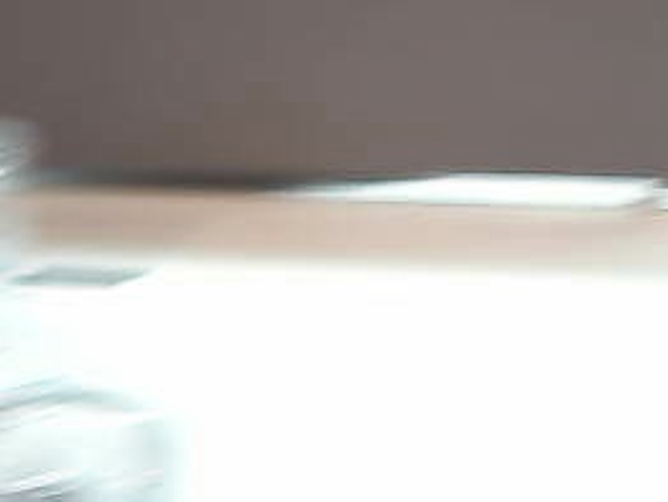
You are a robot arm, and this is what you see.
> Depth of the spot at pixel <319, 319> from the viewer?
0.685 metres.
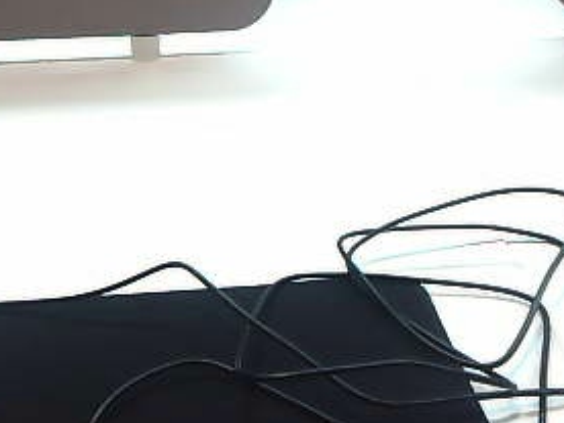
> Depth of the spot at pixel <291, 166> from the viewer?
0.550 metres.
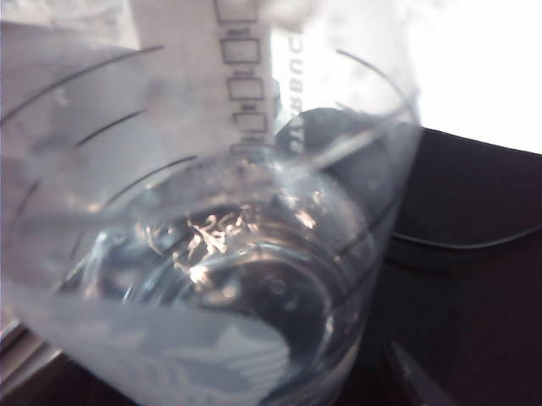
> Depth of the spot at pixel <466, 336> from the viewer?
0.113 metres.
